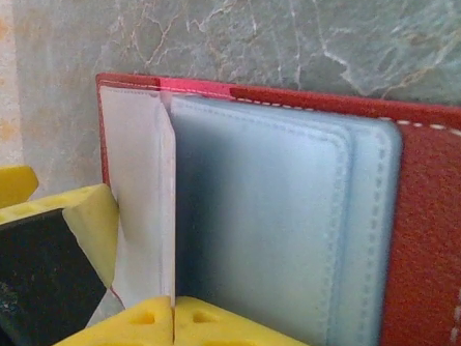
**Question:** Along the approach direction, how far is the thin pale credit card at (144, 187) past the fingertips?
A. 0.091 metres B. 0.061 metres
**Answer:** B

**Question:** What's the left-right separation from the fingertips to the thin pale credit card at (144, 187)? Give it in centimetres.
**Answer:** 1.1 centimetres left

